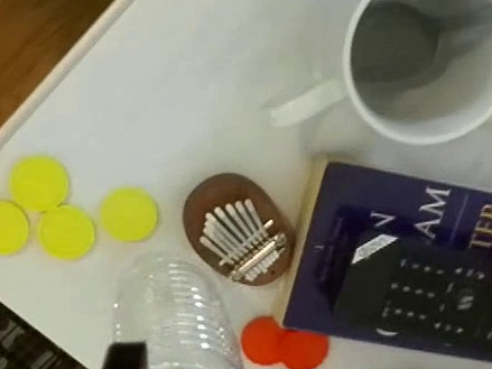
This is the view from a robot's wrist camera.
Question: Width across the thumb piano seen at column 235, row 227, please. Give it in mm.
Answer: about 72 mm

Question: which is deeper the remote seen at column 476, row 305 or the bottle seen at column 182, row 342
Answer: the remote

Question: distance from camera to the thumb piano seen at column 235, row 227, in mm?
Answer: about 462 mm

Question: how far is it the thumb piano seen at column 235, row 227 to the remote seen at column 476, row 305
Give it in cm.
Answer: about 14.2 cm

